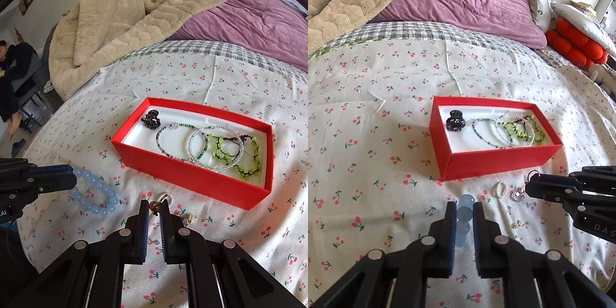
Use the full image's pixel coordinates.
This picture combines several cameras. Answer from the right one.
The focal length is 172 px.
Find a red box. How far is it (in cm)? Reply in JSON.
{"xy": [499, 164], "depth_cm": 21.6}
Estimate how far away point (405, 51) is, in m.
0.303
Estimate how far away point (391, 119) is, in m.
0.221
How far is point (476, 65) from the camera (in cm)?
37.4
